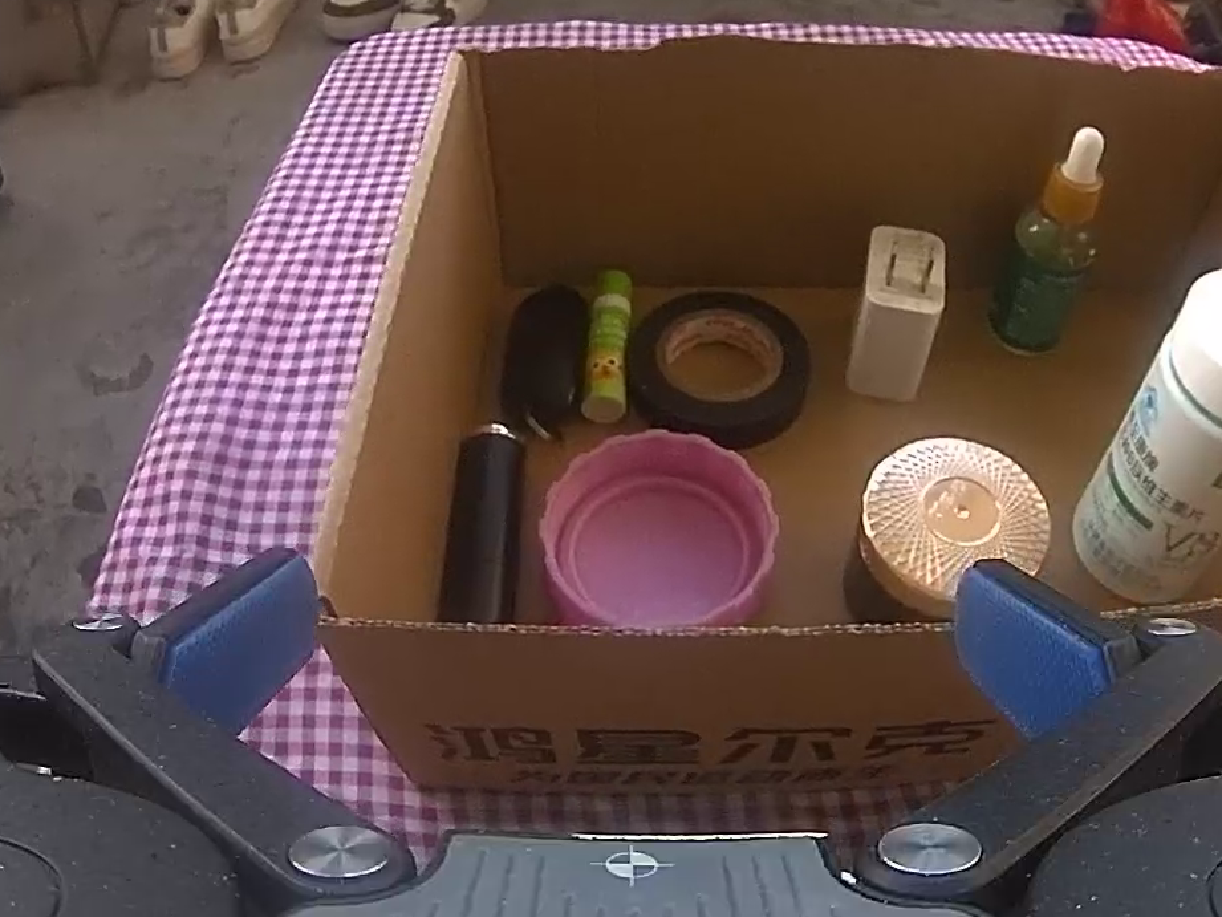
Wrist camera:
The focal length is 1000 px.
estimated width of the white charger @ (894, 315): 2.8 centimeters
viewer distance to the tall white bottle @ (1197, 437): 24.2 centimeters
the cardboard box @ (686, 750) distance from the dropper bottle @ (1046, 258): 21.3 centimeters
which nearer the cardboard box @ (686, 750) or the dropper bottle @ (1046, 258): The cardboard box
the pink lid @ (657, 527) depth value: 31.0 centimeters
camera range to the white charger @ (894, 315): 32.5 centimeters
